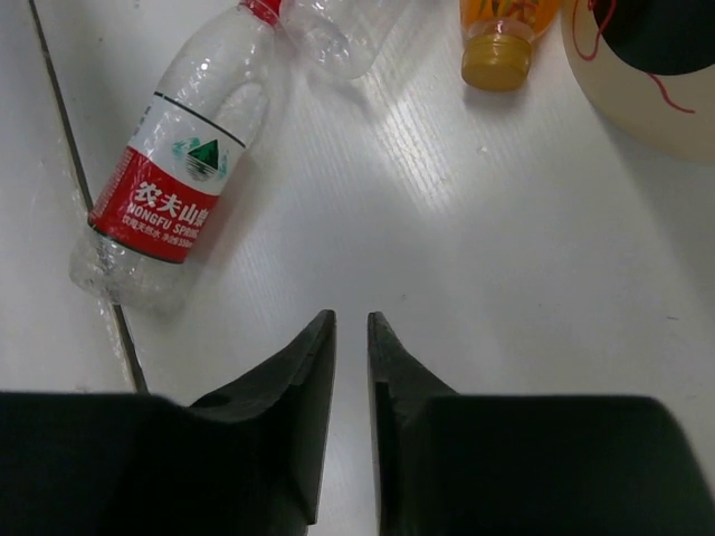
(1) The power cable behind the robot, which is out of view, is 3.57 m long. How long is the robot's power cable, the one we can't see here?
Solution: The power cable is 3.57 m long.
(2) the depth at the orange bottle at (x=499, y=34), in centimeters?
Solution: 24.6 cm
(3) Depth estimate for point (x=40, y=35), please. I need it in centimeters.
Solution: 34.8 cm
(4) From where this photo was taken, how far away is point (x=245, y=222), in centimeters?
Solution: 30.8 cm
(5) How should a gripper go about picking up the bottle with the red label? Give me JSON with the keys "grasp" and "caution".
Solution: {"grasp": "close the jaws across the narrow width of the body, around the label", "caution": "squeeze gently, as the thin clear plastic could crumple"}
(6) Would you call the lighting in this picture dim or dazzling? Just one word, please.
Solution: Dim
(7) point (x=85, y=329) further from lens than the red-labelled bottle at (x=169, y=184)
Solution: yes
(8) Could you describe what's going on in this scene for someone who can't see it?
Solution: Two dark gripper fingers reach in from the bottom over a pale, slightly shiny surface. A clear plastic bottle with a red and white label lies on the left, with part of another clear plastic item beside its top. Along the top edge there is also part of an orange bottle with a yellowish cap, and a pale round object with a dark centre and red string-like strands sits in the corner.
